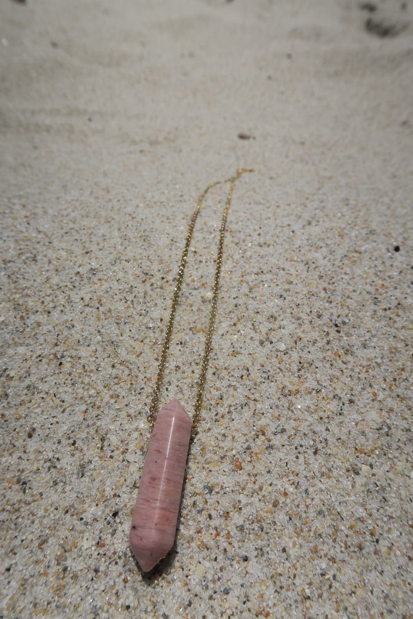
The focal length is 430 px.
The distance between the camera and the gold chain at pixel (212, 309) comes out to 18.7 centimetres.
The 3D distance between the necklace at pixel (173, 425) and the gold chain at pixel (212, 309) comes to 5.6 centimetres.
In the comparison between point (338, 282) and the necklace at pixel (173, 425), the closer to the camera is the necklace at pixel (173, 425).
